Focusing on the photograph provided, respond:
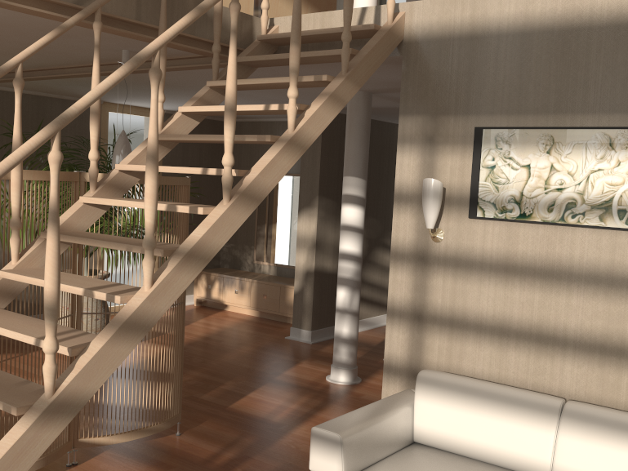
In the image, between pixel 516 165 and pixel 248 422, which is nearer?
pixel 516 165

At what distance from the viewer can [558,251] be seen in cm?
365

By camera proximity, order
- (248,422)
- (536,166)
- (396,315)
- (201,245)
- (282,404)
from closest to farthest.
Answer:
1. (201,245)
2. (536,166)
3. (396,315)
4. (248,422)
5. (282,404)

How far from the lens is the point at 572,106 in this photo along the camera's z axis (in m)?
3.59

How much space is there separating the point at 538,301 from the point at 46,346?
2.41 m

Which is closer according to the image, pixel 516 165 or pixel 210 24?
pixel 516 165

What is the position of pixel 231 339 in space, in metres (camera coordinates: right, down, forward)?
(-0.84, 1.07, 7.37)

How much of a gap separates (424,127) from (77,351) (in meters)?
2.31

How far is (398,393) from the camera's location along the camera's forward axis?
149 inches

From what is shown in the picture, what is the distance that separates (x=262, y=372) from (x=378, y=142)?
318 centimetres

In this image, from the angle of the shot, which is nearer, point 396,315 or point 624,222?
point 624,222

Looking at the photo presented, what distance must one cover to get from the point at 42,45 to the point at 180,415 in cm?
240

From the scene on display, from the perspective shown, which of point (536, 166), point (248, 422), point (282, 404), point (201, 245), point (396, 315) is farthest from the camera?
point (282, 404)

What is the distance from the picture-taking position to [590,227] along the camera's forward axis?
353cm

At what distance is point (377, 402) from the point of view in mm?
3617

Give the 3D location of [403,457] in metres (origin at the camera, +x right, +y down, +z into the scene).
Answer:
(0.42, 1.04, 3.39)

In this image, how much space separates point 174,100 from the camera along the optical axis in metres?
7.43

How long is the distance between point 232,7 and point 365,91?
2.88 meters

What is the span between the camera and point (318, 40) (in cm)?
441

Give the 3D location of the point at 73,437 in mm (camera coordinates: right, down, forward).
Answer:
(-1344, 1134, 4048)

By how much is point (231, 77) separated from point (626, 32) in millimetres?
1884

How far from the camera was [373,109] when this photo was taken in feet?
23.8

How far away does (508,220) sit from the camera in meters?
3.77
